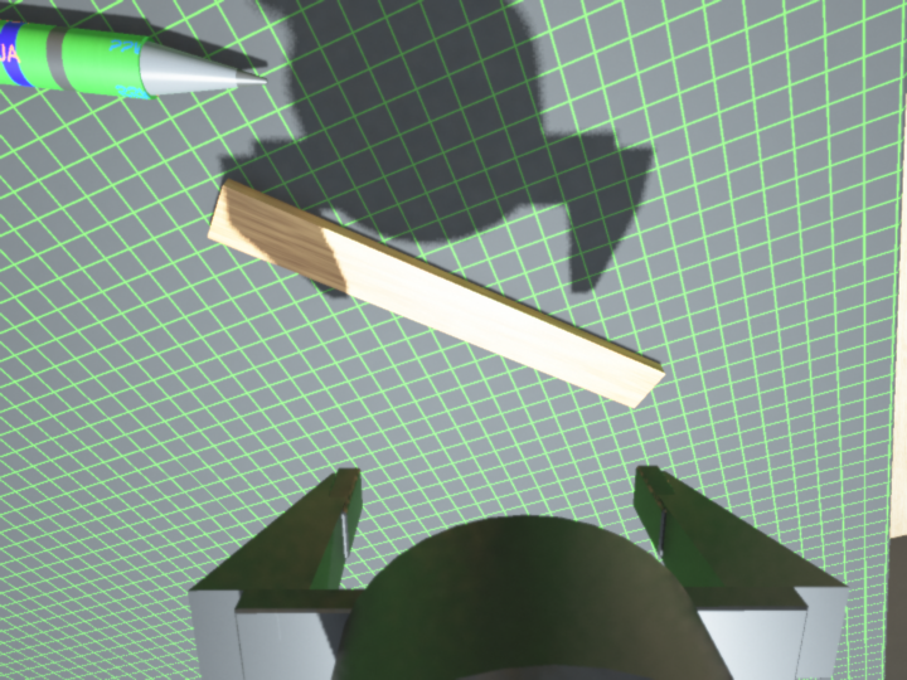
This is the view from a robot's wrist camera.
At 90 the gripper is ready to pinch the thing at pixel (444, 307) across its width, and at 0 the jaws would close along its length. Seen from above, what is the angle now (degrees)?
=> about 28 degrees
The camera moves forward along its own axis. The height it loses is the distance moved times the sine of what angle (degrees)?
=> about 53 degrees
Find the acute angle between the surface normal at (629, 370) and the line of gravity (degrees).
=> about 0 degrees
